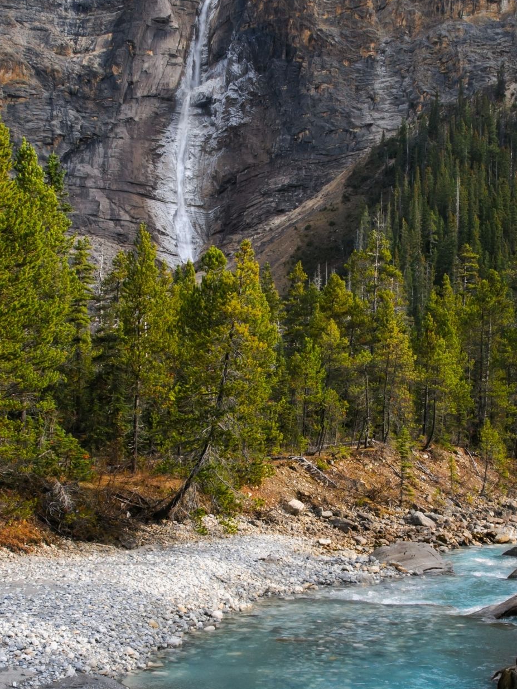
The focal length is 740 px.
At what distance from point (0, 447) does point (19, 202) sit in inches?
289

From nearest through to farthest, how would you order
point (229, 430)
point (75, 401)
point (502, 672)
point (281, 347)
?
point (502, 672) < point (229, 430) < point (75, 401) < point (281, 347)

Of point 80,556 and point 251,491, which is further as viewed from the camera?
point 251,491

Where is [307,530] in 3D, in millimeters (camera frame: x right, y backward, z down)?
(2026, -29917, 7689)

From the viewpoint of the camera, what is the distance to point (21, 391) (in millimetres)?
25222

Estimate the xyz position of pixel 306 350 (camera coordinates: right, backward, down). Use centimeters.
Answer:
(272, -4164, 40)

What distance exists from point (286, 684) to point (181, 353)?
49.1 feet

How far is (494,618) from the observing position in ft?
58.4

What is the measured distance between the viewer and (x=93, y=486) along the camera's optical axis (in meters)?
27.5

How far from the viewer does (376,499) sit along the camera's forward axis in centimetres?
3516

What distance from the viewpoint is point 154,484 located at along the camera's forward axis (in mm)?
30007

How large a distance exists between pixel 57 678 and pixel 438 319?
37.0 m

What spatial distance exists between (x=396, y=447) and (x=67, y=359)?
16718 millimetres

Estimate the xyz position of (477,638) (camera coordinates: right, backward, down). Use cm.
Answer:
(507, -1624, 681)

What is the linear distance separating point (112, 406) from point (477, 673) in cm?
2333

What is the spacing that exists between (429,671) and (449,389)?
98.7 feet

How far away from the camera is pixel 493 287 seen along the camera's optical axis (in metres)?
49.6

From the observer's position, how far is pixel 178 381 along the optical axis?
31.4 m

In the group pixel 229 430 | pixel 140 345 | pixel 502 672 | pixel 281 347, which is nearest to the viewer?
pixel 502 672

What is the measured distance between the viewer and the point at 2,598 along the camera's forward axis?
1651 centimetres

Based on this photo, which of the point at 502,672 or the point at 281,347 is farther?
the point at 281,347

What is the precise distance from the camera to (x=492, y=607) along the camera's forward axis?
724 inches

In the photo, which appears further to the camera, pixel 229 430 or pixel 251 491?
pixel 251 491
